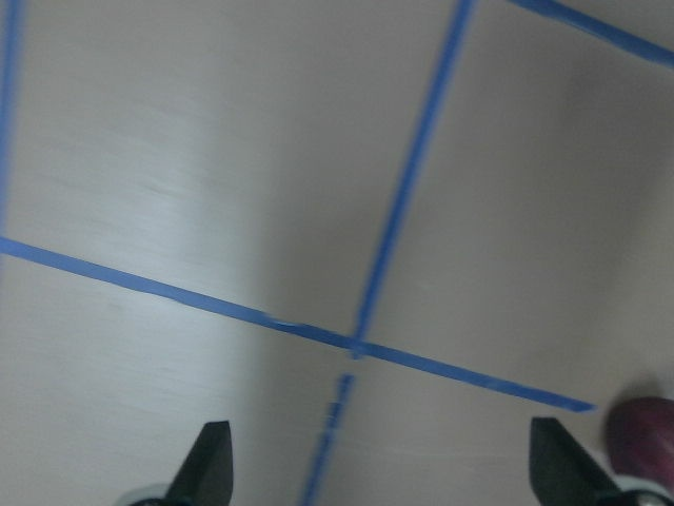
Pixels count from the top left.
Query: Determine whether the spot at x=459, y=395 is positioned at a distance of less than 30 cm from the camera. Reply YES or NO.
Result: NO
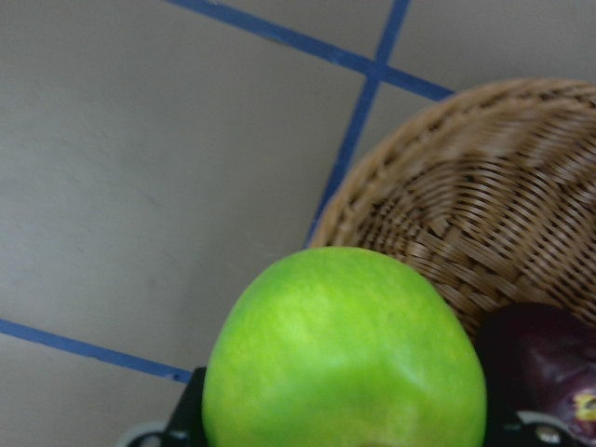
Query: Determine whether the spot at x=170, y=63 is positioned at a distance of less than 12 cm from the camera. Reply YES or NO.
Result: NO
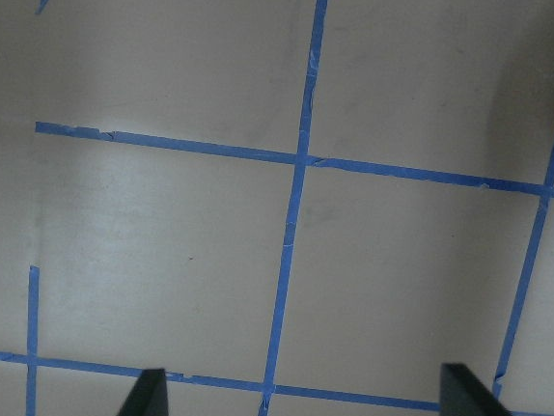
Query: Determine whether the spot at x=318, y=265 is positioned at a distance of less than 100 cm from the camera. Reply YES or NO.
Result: YES
